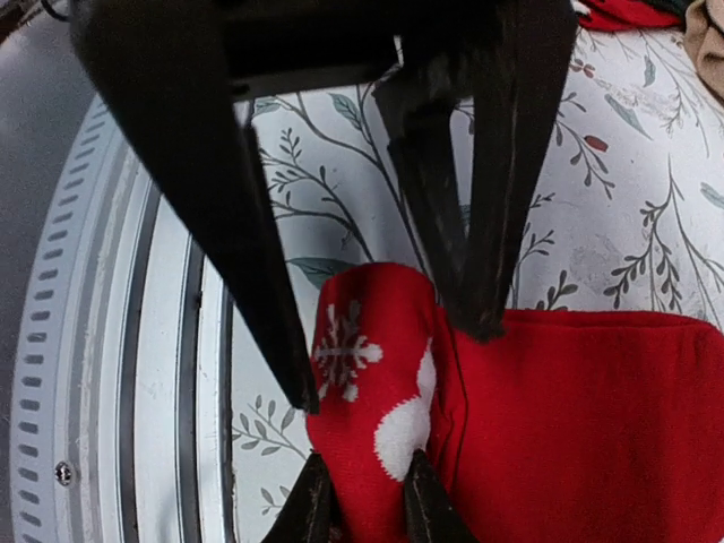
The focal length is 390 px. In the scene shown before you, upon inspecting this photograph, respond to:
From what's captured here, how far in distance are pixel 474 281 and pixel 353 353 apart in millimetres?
32

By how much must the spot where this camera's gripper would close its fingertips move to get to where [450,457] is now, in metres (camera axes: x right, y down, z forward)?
(0.023, 0.000, 0.004)

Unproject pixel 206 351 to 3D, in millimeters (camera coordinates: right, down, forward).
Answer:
(-56, 29, 128)

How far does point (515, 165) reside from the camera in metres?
0.070

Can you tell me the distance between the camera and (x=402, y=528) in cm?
7.5

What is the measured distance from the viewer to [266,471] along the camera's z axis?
0.109 metres

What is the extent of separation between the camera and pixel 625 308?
113 mm

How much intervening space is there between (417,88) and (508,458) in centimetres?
10.4

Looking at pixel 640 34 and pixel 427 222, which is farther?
pixel 640 34

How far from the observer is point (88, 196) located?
0.166m

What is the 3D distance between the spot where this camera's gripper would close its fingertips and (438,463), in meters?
0.020

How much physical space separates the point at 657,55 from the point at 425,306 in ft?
0.720

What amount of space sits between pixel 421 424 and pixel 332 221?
8.3cm

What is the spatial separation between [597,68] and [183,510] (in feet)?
0.883

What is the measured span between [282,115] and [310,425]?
0.138 m

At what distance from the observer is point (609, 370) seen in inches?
3.95

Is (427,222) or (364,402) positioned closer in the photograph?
(364,402)

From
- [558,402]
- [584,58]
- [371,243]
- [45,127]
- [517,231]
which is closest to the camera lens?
[517,231]

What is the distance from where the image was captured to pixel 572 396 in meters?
0.100

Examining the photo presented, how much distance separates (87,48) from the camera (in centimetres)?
3.4

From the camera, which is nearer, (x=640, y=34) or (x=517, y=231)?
(x=517, y=231)

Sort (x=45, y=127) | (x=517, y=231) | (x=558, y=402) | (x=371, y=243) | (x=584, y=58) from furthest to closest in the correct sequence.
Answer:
(x=45, y=127) > (x=584, y=58) > (x=371, y=243) > (x=558, y=402) > (x=517, y=231)

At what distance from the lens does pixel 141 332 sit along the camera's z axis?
13.4cm

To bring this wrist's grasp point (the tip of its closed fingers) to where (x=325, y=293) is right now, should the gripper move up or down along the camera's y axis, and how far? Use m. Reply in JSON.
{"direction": "up", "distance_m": 0.046}

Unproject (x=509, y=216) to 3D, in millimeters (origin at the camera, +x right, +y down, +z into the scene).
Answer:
(30, -11, 75)

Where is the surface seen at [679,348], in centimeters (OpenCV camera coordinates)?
(10.4, 2.6, 9.6)

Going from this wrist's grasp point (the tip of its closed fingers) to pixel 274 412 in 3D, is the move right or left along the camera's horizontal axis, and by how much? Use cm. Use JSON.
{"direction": "left", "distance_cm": 3.0}
